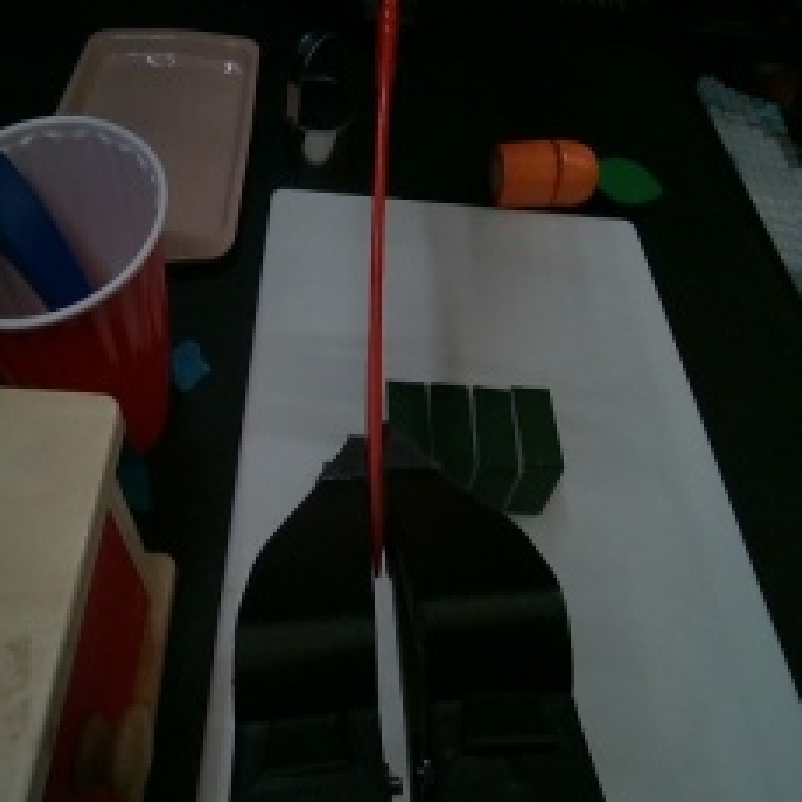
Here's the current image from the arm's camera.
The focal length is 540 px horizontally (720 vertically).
Query: Along whichever side is longest, how long is the orange toy at pixel <541, 169>?
Result: 7.2 centimeters
Query: Who's closer to the camera, the sushi at pixel <467, 436> or the pink tray at pixel <169, 92>?
Result: The sushi
